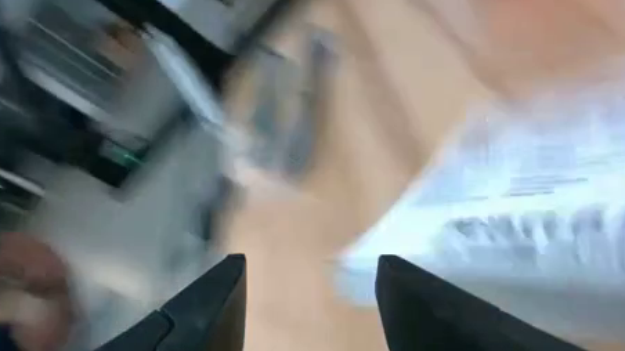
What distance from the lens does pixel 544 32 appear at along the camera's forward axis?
0.240 metres

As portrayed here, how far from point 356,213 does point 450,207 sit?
6.2 cm

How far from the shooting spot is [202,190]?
1.517 feet

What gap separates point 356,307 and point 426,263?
0.044 meters

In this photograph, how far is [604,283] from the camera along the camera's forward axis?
16.2 centimetres

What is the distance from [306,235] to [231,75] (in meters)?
0.325

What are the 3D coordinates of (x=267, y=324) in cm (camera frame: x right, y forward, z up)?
(-2.8, 27.7, -9.3)

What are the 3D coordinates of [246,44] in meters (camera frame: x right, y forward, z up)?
(-0.082, 0.555, 0.160)

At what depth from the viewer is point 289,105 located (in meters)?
0.409

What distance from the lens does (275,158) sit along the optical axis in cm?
38.0

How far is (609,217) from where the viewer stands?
0.172 metres

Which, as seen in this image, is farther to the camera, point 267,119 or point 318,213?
point 267,119

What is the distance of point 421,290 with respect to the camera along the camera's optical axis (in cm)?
8.5

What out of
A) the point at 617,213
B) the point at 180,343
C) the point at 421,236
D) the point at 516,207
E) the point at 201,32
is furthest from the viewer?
the point at 201,32

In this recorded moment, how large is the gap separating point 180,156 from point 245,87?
131 millimetres

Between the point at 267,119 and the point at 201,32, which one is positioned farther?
the point at 201,32

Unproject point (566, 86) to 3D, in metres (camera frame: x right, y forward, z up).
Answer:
(0.113, 0.214, 0.040)

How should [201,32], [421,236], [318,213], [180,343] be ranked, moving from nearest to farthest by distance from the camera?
1. [180,343]
2. [421,236]
3. [318,213]
4. [201,32]

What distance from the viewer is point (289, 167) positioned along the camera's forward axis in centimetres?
35.2

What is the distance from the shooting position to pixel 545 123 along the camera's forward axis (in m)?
0.211

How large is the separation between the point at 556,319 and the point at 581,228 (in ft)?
0.117

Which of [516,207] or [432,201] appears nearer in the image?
[516,207]

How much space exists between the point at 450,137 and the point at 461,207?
0.046m
